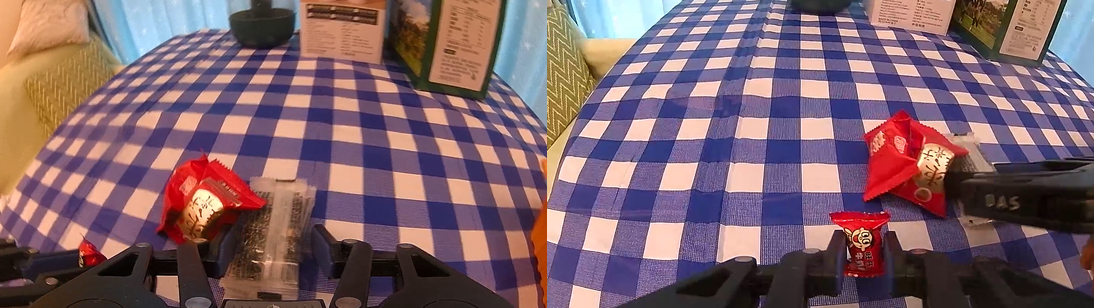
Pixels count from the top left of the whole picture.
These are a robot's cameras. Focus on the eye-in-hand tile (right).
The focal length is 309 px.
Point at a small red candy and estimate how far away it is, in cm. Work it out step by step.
Location: (860, 246)
Endpoints: (859, 212), (859, 277)
Apparent span = 277 - 212 = 65 px
True span ≈ 3.3 cm
Distance from the camera = focal length * true span / apparent span = 309 * 3.3 / 65 = 15.7 cm
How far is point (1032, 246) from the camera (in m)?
0.214
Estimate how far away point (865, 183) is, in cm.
23.0
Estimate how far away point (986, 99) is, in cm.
35.1
